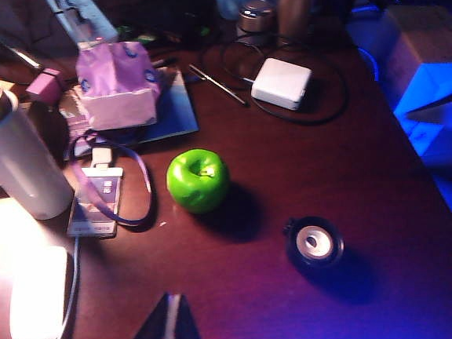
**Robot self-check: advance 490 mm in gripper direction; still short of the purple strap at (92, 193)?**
No.

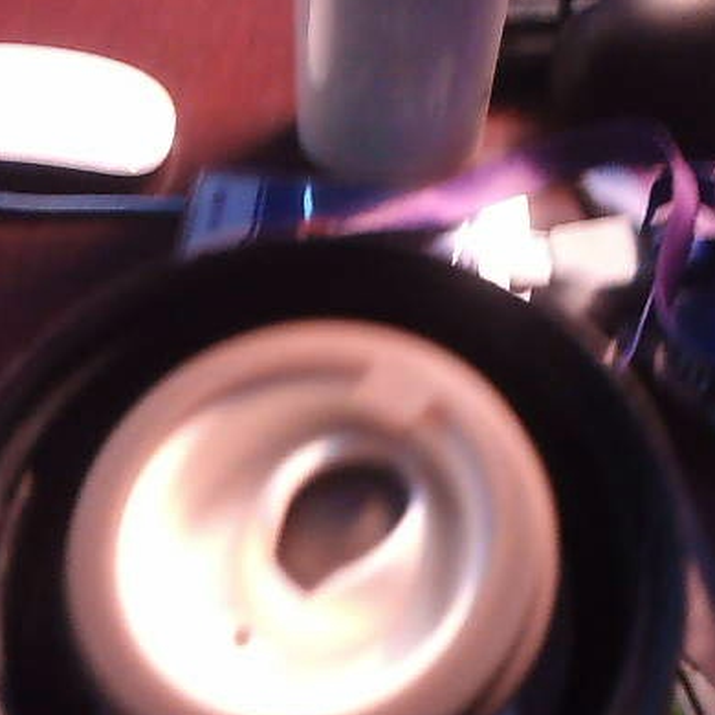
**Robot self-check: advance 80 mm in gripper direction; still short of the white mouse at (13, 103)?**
Yes.

